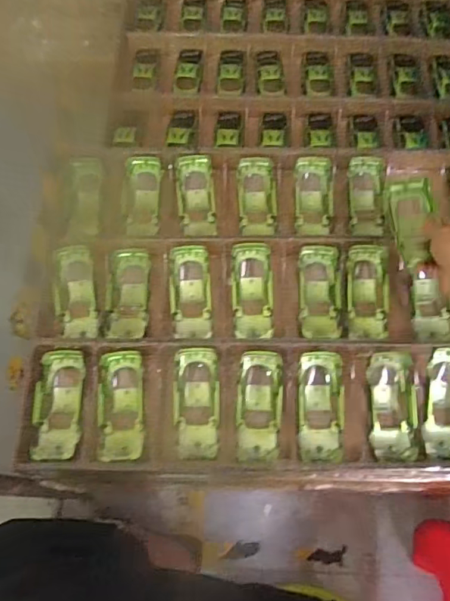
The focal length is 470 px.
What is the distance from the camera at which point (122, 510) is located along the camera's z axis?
748mm

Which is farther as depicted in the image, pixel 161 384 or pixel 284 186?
pixel 284 186

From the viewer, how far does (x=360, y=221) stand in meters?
0.686

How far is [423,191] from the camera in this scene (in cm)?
61.0

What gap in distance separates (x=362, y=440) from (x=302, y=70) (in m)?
0.665

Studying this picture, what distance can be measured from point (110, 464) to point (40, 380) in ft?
0.455

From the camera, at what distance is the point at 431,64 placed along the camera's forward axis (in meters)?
0.877

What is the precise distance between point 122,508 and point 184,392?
0.933 feet

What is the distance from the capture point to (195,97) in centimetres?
84.6

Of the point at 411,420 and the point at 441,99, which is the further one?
the point at 441,99

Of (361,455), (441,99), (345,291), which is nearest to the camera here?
(361,455)

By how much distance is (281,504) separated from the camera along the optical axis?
826 mm

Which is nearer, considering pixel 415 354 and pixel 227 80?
pixel 415 354

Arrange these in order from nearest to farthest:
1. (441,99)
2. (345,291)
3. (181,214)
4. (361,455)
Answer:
(361,455) → (345,291) → (181,214) → (441,99)

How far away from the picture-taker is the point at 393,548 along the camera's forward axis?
78.6cm

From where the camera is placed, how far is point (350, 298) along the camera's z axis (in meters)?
0.632

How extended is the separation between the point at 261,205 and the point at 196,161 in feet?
0.379

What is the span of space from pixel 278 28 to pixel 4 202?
28.40 inches

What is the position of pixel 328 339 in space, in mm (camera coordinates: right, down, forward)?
(136, 51, 615)

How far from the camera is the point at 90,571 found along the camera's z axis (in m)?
0.493

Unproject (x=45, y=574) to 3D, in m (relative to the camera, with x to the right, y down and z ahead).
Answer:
(-0.176, 0.268, 0.460)

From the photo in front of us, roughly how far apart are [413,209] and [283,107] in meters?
0.347

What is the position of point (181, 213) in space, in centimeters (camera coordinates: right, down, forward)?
(-6.3, -12.6, 69.4)
